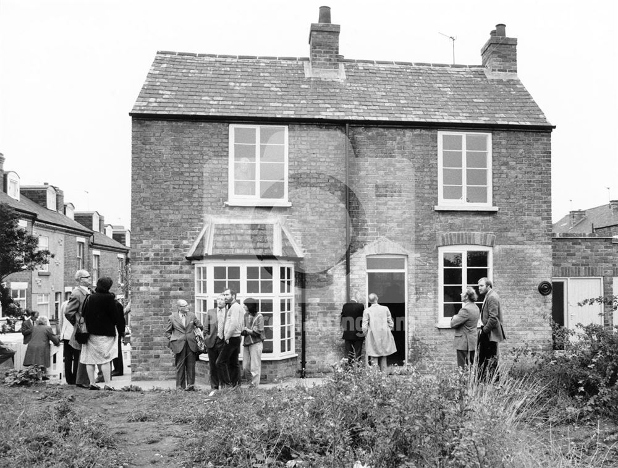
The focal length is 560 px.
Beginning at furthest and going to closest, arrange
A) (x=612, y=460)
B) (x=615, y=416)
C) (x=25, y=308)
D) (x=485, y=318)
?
(x=25, y=308) → (x=485, y=318) → (x=615, y=416) → (x=612, y=460)

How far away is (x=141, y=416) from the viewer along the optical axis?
24.2 feet

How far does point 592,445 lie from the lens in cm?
607

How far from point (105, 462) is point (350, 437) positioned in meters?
2.36

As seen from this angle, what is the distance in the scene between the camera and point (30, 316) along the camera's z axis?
43.2ft

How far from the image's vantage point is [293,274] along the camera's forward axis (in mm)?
12859

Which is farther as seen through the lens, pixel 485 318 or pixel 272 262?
pixel 272 262

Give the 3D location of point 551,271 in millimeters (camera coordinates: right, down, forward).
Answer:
(5981, 930, 13758)

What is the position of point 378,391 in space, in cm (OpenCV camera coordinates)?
(75, 170, 604)

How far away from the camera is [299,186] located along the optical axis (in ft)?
43.7

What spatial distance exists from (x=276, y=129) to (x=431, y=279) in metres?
5.18

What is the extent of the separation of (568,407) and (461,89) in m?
9.76

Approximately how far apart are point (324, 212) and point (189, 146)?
11.6 ft

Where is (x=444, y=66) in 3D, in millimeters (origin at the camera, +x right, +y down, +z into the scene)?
(3770, -4655, 15508)

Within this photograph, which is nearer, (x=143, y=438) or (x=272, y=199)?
(x=143, y=438)

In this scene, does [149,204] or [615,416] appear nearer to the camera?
[615,416]

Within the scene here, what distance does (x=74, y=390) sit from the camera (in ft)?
29.7

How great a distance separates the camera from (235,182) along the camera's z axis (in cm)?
1324

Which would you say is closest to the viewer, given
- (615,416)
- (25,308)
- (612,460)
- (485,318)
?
(612,460)

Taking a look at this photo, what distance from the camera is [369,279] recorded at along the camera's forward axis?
13500mm

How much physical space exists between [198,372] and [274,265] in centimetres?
293

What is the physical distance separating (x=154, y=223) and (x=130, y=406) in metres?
5.49

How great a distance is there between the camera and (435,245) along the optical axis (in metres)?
13.5
